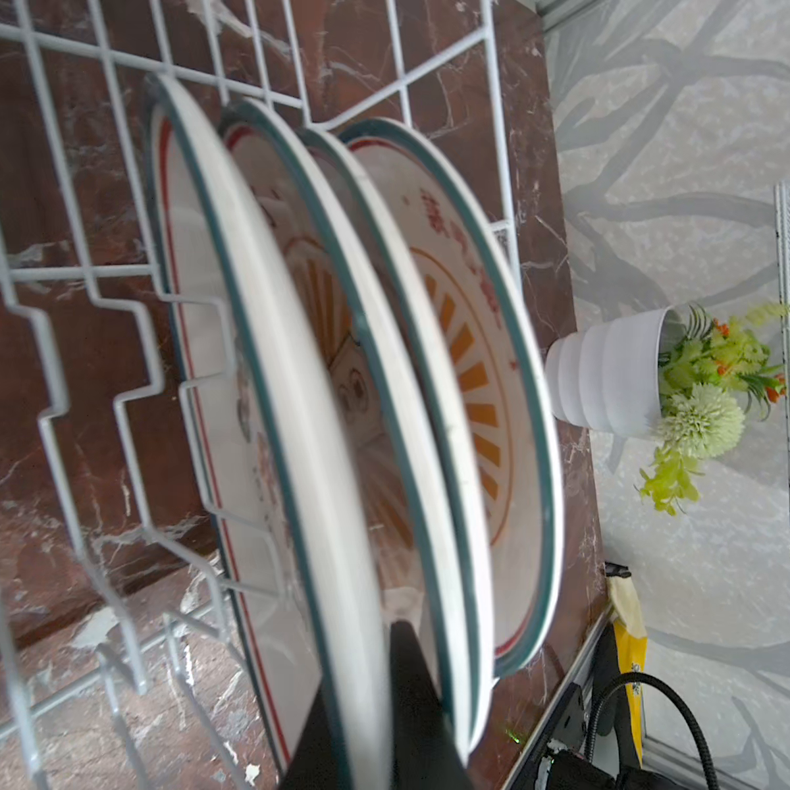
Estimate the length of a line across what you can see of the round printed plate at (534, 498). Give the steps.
Real size ≈ 12.5 cm
Opposite edges: (406, 126), (549, 622)
Size in the image = √((549 - 406)² + (622 - 126)²) = 516 px
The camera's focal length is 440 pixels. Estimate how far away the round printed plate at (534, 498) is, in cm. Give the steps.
Distance from the camera = focal length · real size / size in the image = 440 · 12.5 / 516 = 10.7 cm
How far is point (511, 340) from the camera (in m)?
0.102
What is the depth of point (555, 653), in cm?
51.0
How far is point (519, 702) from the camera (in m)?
0.451
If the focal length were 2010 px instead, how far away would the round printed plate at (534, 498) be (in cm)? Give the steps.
Distance from the camera = focal length · real size / size in the image = 2010 · 12.5 / 516 = 48.7 cm
